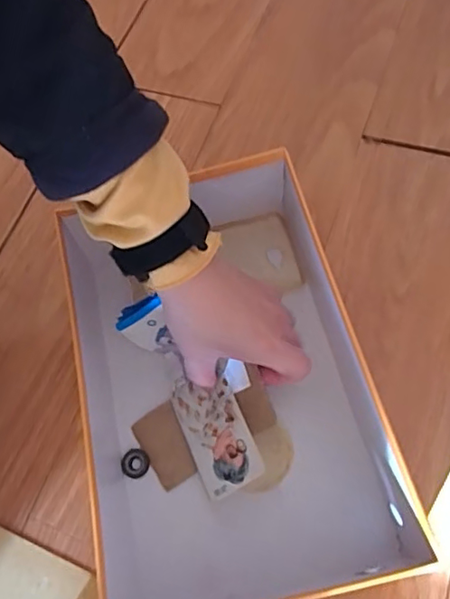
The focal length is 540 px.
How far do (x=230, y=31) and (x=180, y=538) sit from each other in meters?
0.505

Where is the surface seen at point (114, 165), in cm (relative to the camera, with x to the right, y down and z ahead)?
(-5.8, -7.1, 27.9)

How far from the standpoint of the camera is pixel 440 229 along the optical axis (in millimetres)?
469

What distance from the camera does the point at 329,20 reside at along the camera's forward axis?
1.855 feet

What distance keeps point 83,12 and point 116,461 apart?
1.026 feet

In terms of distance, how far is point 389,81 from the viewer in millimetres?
526

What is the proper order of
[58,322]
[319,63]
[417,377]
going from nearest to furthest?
[417,377] < [58,322] < [319,63]

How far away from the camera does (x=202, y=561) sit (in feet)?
1.260

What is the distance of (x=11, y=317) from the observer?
489 mm

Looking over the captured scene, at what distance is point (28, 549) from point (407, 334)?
0.329 meters

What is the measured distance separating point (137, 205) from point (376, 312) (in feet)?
0.785

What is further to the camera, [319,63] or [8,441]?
[319,63]

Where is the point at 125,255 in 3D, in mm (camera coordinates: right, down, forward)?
(-62, -27, 331)

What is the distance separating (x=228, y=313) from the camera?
0.346m

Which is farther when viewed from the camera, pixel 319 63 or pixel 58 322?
pixel 319 63

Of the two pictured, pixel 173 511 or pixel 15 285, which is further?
pixel 15 285

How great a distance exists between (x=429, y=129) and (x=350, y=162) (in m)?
0.079

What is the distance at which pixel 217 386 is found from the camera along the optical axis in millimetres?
400

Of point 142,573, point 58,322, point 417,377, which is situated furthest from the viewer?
point 58,322

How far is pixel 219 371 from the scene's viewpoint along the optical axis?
401 mm

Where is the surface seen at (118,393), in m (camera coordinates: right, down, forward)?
(-0.087, 0.076, 0.442)

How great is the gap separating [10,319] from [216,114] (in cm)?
28.6

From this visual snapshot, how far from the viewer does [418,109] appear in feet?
1.690
